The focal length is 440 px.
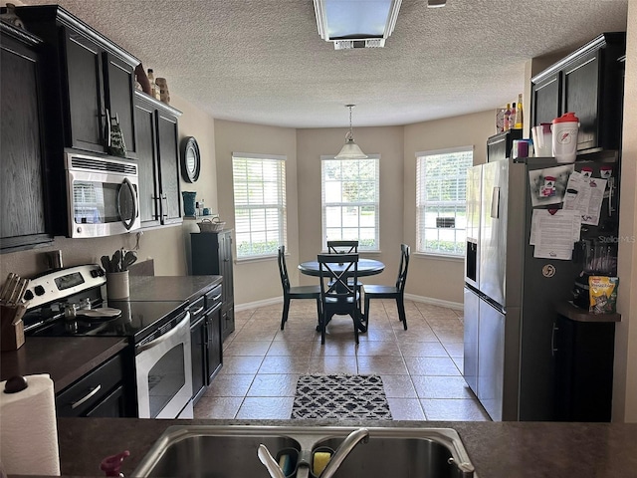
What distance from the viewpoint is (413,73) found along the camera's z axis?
11.7 feet

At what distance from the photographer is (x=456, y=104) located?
4.79 m

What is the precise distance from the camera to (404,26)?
2.59m

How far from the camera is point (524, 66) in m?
3.44

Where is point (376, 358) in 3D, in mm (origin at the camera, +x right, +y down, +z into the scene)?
(530, 1092, 3982)

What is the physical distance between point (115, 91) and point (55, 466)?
212 cm

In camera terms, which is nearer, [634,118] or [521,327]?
[634,118]

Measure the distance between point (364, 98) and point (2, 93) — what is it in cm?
336

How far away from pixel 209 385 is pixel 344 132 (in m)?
4.07

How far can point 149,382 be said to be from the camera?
2.12 metres

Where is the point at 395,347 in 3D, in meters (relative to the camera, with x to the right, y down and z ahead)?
(0.76, 1.06, 4.29)

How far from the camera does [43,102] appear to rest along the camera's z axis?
193cm

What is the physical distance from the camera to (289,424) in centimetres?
119

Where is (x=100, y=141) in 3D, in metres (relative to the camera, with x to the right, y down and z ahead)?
(-1.14, -0.51, 2.29)

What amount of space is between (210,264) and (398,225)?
9.74ft

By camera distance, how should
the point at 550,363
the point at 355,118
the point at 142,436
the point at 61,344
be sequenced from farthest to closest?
the point at 355,118 > the point at 550,363 > the point at 61,344 > the point at 142,436

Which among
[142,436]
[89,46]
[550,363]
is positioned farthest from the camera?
[550,363]

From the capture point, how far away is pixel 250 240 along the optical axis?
19.3 ft

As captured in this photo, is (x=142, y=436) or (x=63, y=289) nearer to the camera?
(x=142, y=436)

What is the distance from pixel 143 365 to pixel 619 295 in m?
2.33

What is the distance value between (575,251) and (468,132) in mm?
3315

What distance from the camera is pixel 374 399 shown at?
317 centimetres

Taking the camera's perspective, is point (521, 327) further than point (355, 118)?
No
